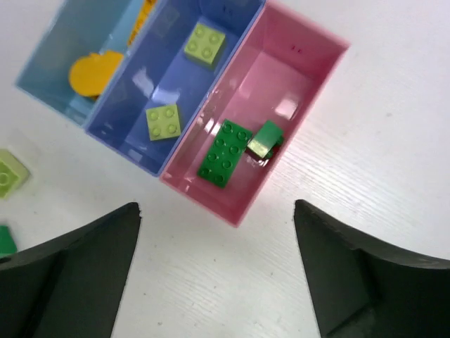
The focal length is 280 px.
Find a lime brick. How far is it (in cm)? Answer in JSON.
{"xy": [163, 119], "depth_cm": 27.1}
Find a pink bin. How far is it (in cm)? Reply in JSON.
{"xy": [275, 75], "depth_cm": 28.4}
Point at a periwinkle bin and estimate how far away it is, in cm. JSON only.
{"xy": [157, 77], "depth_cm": 28.1}
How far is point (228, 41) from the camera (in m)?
0.288
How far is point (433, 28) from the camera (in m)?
0.276
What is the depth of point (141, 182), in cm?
29.6
